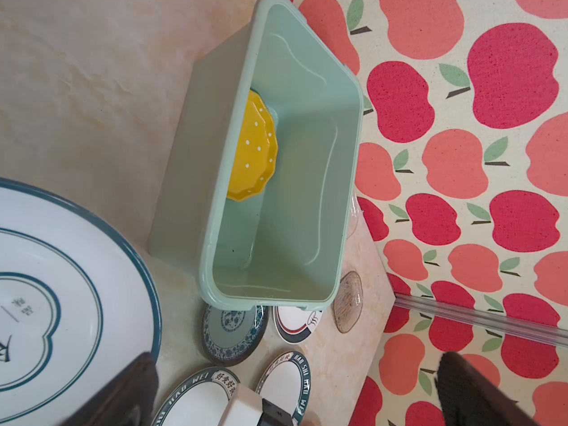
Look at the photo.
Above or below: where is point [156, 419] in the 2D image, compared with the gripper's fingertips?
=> below
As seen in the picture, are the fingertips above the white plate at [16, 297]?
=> no
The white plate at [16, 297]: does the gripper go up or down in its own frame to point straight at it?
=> down
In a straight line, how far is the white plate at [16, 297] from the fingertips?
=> 7.2 inches
